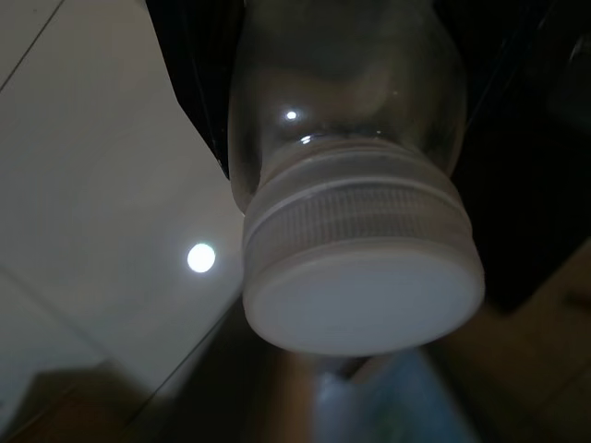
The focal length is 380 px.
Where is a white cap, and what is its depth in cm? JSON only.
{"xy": [362, 263], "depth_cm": 5.7}
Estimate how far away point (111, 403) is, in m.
0.873
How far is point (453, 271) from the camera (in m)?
0.061
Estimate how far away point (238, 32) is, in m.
0.072
